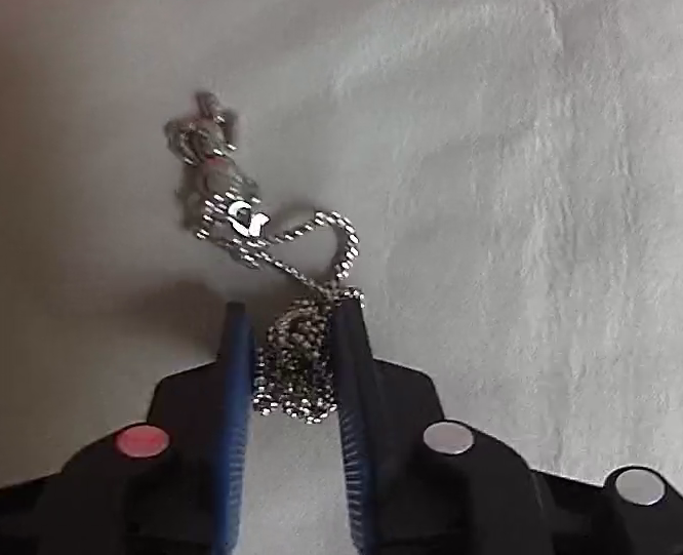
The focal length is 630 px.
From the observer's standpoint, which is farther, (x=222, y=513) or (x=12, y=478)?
(x=12, y=478)

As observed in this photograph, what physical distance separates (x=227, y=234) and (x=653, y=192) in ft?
0.313

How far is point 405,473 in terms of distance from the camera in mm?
83

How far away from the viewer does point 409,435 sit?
8.9 centimetres

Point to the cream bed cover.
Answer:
(649,33)

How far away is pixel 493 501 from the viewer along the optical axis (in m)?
0.074

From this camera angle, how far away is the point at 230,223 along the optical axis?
138mm

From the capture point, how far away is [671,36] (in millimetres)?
133

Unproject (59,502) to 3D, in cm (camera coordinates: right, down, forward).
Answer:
(-3.4, 2.9, 6.9)

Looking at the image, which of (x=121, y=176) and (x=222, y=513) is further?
(x=121, y=176)

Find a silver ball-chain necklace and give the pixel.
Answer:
(260,238)

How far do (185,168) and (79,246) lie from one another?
32 millimetres

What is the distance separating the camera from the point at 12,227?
146mm

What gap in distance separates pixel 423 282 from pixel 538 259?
25mm

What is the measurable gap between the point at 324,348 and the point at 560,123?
7.1cm

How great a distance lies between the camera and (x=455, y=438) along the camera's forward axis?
0.086m

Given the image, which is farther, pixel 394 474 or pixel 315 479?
pixel 315 479

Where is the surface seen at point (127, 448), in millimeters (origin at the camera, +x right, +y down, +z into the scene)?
(-28, 24, 81)

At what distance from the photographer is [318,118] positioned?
0.141 m
